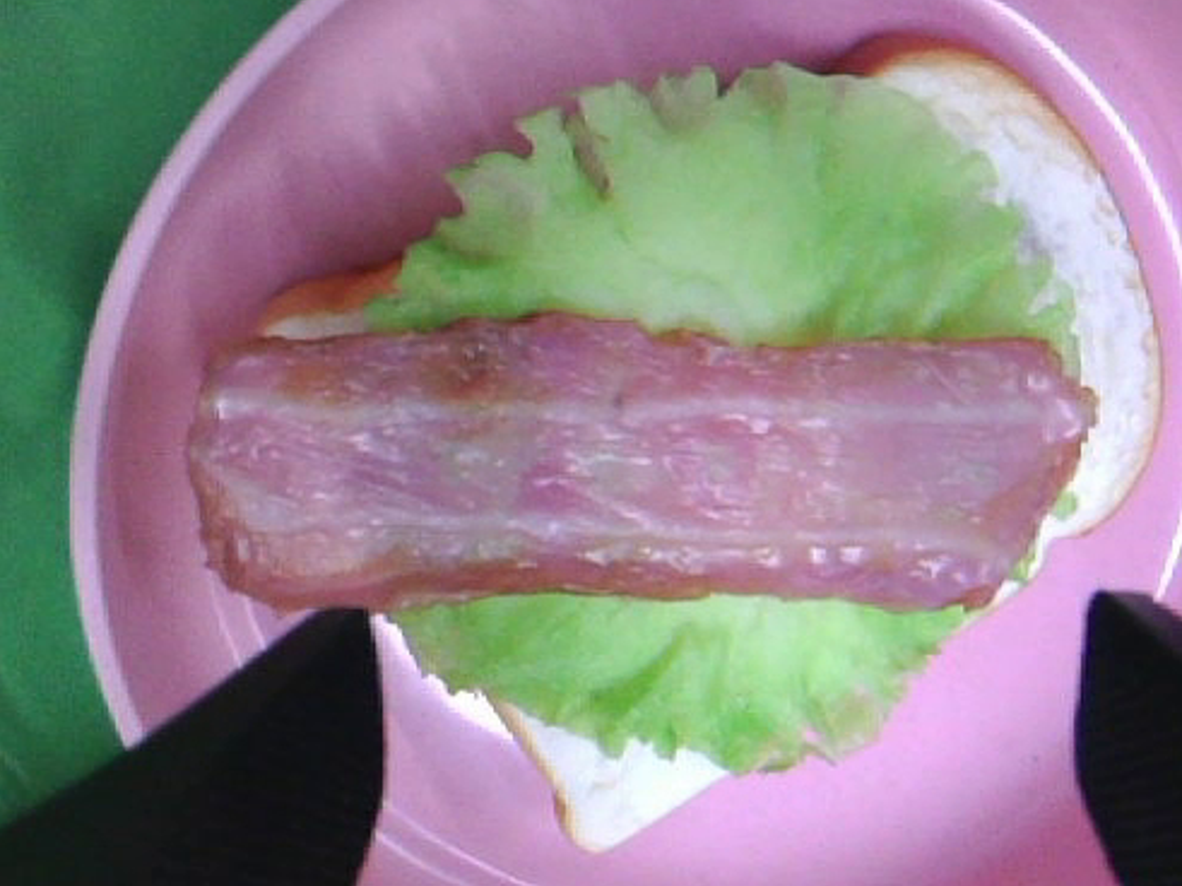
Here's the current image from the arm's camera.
Planning a pinch grasp on the bacon located at [545, 453]: how wide is it (cm)? Answer: Best guess: 4.2 centimeters.
So how far away from us is the plate located at [925, 867] in this picture (cm)? Answer: It's 23.4 centimeters away.
How big is the bacon located at [545, 453] along its longest side (cm)? Answer: close to 13.5 centimeters
Find the distance between the lettuce located at [795, 205] and the camera. I need it in cm. Answer: 18.2 centimeters or so.
Depth of the bacon located at [545, 453] from the viewer (cm)? Answer: Close to 17.6 centimeters.
